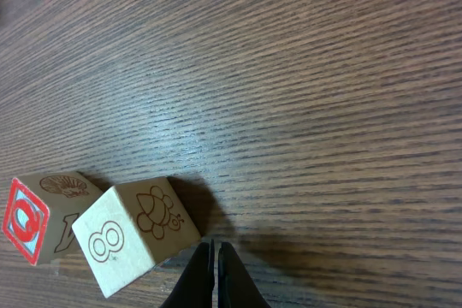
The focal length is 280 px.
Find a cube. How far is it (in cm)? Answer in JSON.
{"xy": [135, 228], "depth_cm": 9.0}
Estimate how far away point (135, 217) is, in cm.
9.2
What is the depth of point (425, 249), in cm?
7.9
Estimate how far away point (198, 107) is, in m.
0.112
